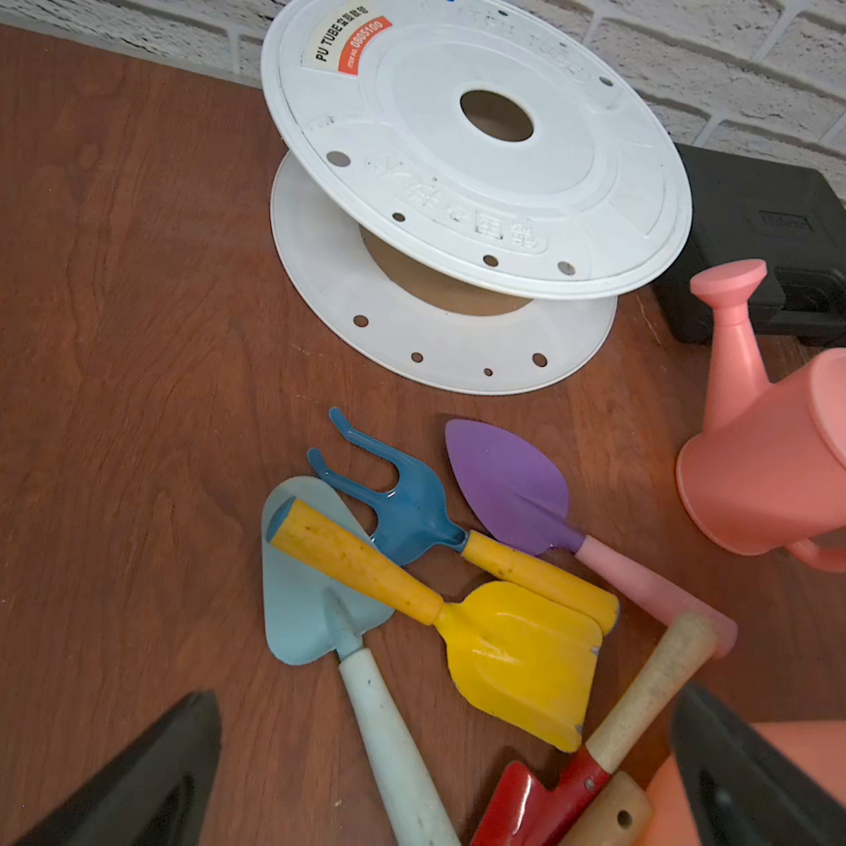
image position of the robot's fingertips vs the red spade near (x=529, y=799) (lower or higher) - higher
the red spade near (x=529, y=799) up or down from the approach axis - down
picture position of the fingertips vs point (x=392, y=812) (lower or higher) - higher
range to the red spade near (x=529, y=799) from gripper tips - 0.182 m
